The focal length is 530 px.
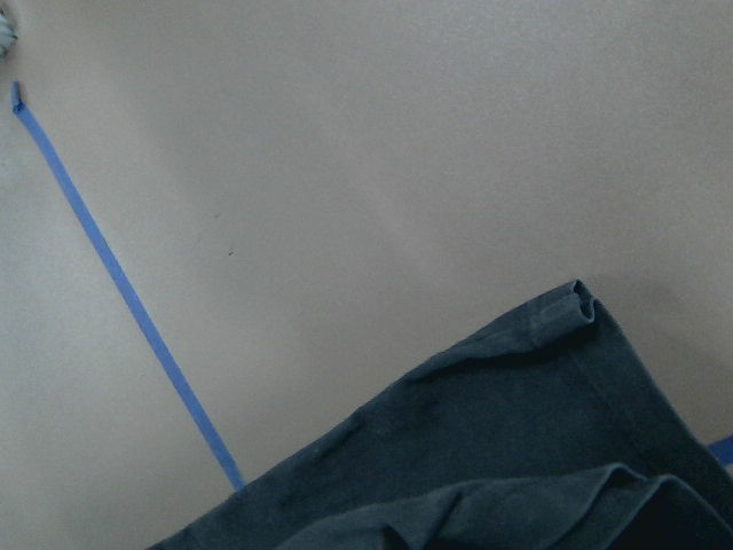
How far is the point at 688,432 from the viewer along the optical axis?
199 millimetres

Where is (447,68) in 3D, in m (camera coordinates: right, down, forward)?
(0.034, -0.087, 0.225)

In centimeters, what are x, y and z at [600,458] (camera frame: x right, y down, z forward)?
(9.2, 7.3, 20.8)

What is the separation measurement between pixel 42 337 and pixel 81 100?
151 mm

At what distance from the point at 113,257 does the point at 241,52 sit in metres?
0.14

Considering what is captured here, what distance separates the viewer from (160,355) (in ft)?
0.99

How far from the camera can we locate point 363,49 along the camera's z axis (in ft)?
0.78

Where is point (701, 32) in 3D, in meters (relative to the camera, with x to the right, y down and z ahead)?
(0.120, -0.087, 0.189)

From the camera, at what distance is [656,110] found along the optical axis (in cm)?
19.7

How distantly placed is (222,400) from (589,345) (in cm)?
18.9

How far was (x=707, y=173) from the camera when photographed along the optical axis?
7.62 inches

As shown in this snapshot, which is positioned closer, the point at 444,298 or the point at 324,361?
the point at 444,298

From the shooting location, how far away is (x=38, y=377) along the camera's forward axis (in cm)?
34.4

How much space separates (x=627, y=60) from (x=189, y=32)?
8.13 inches

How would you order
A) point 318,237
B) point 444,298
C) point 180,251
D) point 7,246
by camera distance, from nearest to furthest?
point 444,298 → point 318,237 → point 180,251 → point 7,246

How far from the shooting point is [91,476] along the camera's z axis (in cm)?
33.5

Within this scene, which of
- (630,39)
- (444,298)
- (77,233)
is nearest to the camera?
(630,39)

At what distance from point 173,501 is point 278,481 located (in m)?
0.09

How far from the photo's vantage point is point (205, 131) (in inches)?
10.79

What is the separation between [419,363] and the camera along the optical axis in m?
0.24

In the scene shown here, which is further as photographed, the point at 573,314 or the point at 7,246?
the point at 7,246

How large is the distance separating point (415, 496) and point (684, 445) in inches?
4.39
